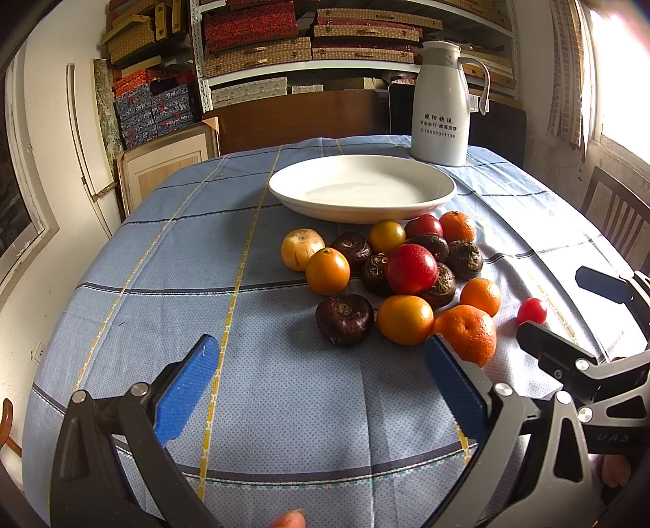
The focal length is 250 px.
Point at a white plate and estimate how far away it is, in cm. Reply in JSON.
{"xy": [355, 187], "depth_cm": 37.0}
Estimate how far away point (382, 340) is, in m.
0.173
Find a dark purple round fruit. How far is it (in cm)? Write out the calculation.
Pixel: (344, 318)
Opposite edges: (318, 326), (373, 313)
Span in the image = √((373 - 318)² + (326 - 313)²) = 57 px
Physical span ≈ 4.0 cm
Depth = focal length × physical span / span in the image = 250 × 4.0 / 57 = 17.5 cm
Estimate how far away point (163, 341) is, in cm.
17.9
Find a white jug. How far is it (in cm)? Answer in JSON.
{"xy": [441, 103], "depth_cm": 39.6}
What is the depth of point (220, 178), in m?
0.482
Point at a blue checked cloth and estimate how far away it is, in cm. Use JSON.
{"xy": [348, 437], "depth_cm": 12.1}
